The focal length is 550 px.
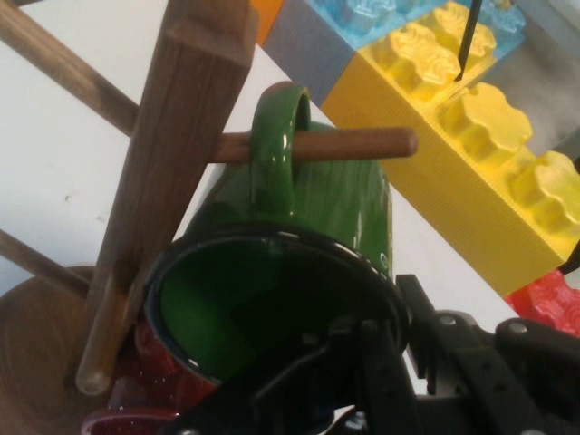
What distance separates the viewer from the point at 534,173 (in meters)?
0.802

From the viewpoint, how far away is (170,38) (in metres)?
0.128

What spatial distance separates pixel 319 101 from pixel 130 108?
2.564 ft

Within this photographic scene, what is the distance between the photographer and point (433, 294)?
0.531 meters

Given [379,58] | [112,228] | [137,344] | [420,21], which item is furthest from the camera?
[420,21]

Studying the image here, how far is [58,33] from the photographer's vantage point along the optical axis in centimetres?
50.6

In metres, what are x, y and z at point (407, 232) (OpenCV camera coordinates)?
(0.119, 0.016, 0.559)

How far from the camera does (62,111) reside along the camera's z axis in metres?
0.468

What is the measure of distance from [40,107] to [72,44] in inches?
3.19

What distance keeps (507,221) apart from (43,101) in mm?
647

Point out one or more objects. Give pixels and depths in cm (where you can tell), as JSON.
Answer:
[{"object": "horizontal peg", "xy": [368, 143], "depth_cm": 15.7}, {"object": "green mug", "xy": [317, 204]}]

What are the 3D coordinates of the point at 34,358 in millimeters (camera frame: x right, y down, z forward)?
(-162, 90, 350)

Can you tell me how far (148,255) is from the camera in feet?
0.658

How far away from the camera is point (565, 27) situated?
1088mm

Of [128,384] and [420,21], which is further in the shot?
[420,21]

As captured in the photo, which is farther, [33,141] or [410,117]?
[410,117]

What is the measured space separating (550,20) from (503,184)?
0.486 m

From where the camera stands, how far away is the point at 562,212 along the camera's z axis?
788 millimetres
